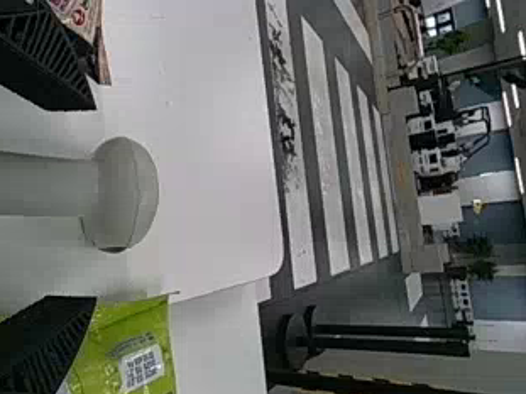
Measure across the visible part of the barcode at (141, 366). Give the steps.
Actual size ~ 1.9 cm
Endpoints: (136, 354), (147, 382)
Apparent size = sqrt((147 - 136)**2 + (382 - 354)**2) = 30 px
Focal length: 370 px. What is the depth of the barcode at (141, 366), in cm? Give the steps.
Depth = focal length * actual size / apparent size = 370 * 1.9 / 30 = 23.4 cm
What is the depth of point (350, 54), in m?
4.700
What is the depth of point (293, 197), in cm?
249.3
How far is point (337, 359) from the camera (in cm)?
222.6
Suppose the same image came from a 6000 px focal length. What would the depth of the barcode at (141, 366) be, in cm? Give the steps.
Depth = focal length * actual size / apparent size = 6000 * 1.9 / 30 = 380.0 cm
